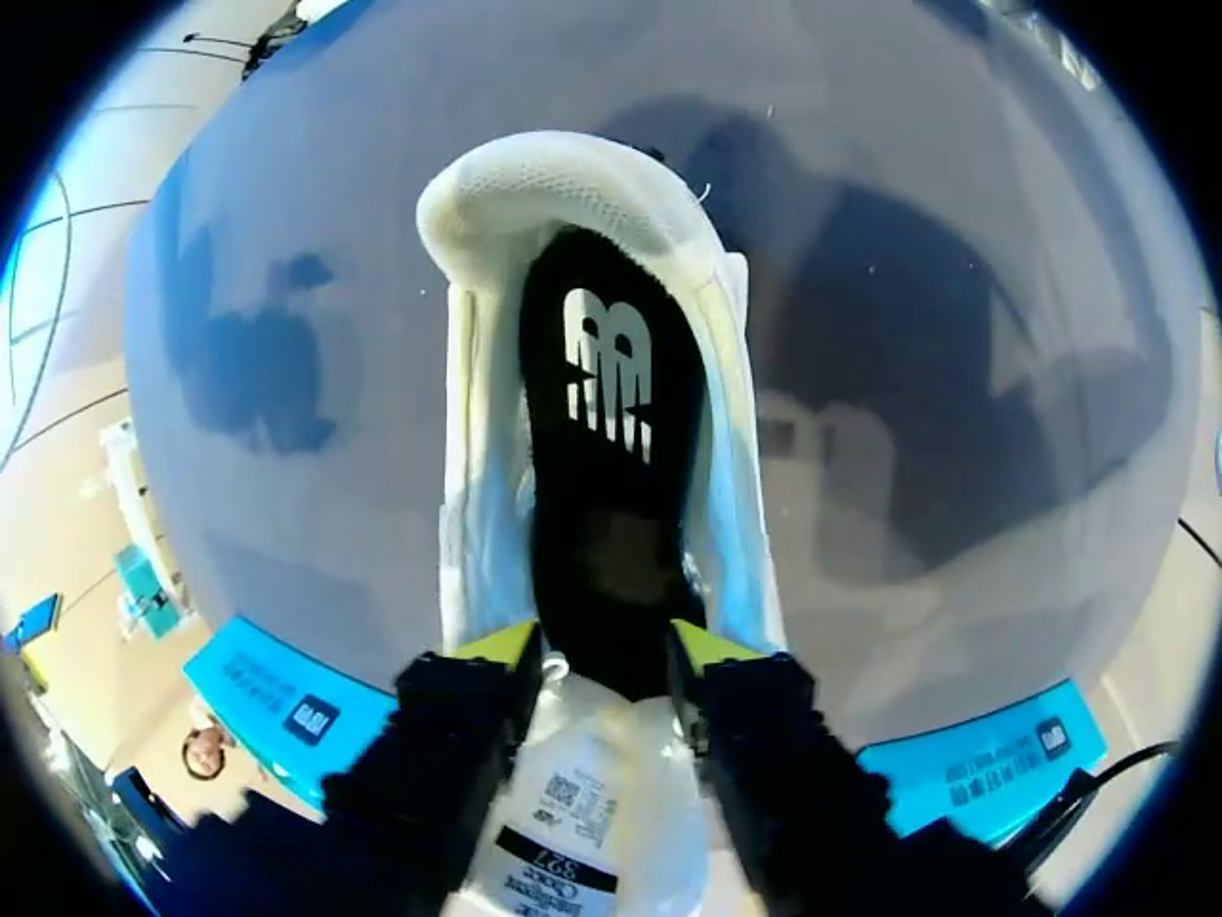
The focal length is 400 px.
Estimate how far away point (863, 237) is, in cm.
12.7
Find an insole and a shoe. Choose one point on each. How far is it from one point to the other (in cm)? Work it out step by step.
Insole: at (613, 371), depth ≈ 13.0 cm
Shoe: at (604, 507), depth ≈ 14.7 cm
Difference across the image ≈ 4.6 cm
Depth difference = 14.7 - 13.0 = 1.7 cm
Straight-line distance = √(difference across the image² + depth difference²) = √(4.6² + 1.7²) = 4.9 cm
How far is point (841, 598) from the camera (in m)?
0.189
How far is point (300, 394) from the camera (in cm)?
20.6
